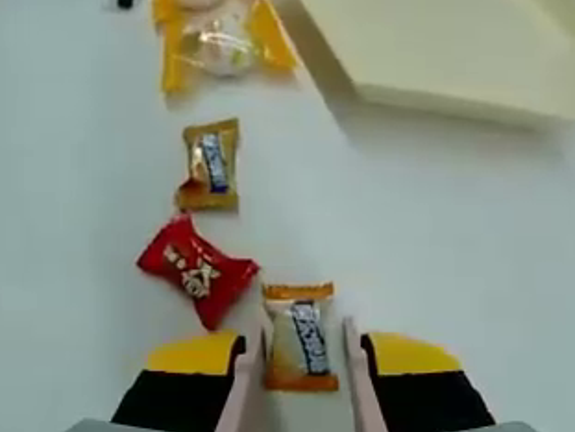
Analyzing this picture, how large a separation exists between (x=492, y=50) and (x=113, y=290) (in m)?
0.23

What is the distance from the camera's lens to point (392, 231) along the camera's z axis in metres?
0.16

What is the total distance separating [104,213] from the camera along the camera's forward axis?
0.545ft

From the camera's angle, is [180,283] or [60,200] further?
[60,200]

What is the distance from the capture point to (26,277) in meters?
0.15

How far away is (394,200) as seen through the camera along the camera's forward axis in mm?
166

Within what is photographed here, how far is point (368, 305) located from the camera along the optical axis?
0.491 feet

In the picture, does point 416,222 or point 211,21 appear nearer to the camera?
point 416,222

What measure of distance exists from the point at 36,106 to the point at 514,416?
0.29 metres

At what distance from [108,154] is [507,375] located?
0.21m

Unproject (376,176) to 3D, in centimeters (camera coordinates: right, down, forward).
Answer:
(3.9, -1.7, 17.1)

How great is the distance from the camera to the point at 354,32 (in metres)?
0.20

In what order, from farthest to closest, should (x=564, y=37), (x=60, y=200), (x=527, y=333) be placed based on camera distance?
1. (x=564, y=37)
2. (x=60, y=200)
3. (x=527, y=333)

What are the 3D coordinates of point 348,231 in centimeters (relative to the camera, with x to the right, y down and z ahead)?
(2.5, 0.7, 16.2)

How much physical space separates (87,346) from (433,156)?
0.18 m

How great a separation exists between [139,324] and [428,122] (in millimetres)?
161

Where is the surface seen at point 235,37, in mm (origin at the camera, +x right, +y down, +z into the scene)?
(-27, -88, 179)

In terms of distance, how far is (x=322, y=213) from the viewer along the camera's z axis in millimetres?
165

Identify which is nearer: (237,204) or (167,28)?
(237,204)

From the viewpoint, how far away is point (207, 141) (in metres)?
0.17

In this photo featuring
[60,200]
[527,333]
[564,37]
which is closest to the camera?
[527,333]

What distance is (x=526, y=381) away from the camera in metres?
0.13
